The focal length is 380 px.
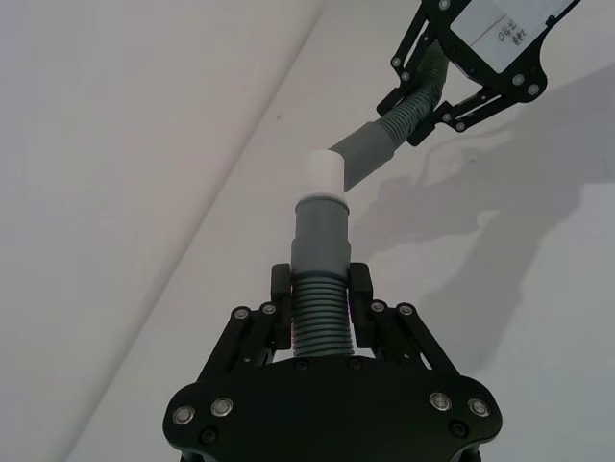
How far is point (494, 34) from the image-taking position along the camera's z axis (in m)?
0.193

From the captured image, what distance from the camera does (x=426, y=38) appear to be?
8.10 inches

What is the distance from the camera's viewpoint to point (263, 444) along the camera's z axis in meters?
0.089

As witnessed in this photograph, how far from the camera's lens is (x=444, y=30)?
0.200 m

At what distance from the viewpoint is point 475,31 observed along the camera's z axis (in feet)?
0.642

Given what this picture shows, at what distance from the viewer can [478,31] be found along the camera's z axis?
19.5 cm
